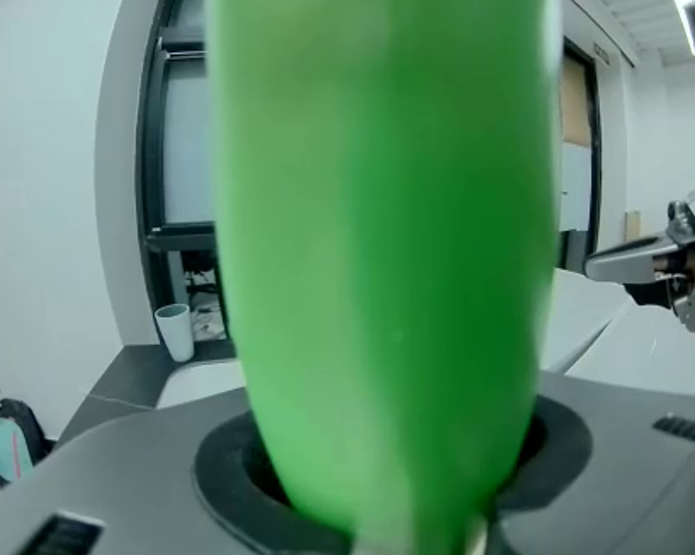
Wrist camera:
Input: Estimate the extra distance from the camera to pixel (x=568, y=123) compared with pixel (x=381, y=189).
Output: 1415mm
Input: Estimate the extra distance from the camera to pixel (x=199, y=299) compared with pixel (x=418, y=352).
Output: 2532mm
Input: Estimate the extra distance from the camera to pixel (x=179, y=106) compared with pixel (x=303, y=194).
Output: 821mm
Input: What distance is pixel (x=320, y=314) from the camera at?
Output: 38mm
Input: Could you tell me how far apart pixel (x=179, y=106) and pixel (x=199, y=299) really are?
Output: 2106mm
